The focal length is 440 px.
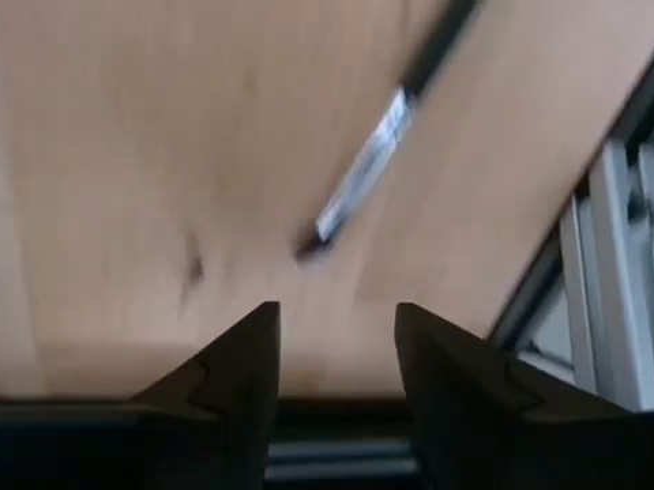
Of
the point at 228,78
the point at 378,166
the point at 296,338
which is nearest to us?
the point at 228,78

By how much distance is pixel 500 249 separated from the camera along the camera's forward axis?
143 mm

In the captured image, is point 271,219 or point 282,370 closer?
point 271,219

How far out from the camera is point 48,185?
98 millimetres

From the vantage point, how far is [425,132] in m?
0.114

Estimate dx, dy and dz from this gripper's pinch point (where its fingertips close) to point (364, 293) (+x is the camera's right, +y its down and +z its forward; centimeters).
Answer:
(0.8, -0.5, 3.0)

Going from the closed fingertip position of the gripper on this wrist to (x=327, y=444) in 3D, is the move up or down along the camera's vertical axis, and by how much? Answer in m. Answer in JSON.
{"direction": "down", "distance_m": 0.051}

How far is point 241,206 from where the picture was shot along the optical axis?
0.113 metres

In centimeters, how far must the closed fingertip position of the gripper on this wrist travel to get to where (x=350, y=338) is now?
4.2

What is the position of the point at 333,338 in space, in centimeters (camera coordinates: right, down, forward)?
(0.2, 3.1, 14.8)

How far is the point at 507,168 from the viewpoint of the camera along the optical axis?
0.126 meters

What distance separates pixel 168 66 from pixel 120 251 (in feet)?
0.161

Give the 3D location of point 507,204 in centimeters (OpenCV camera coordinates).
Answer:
(5.3, -1.2, 13.4)

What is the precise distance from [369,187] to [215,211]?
0.041 meters

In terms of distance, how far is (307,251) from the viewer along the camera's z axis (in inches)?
4.95

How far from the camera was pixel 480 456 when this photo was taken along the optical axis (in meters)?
0.068

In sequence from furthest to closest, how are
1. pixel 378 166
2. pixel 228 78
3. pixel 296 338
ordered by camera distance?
pixel 296 338 > pixel 378 166 > pixel 228 78

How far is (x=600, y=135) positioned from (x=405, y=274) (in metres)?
0.066

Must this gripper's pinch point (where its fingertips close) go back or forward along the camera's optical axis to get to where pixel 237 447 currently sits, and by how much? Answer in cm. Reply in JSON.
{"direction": "back", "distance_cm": 4.5}

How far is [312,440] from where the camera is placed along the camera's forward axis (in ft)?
0.507

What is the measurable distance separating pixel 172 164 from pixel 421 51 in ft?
0.208

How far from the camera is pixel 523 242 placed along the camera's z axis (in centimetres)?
14.4

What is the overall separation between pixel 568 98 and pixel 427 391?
86mm

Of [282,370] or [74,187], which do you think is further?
[282,370]

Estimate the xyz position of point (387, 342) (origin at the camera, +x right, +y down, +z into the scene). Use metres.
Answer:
(0.021, 0.034, 0.155)

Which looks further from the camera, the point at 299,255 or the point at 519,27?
the point at 299,255

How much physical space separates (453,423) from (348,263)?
6.3 centimetres
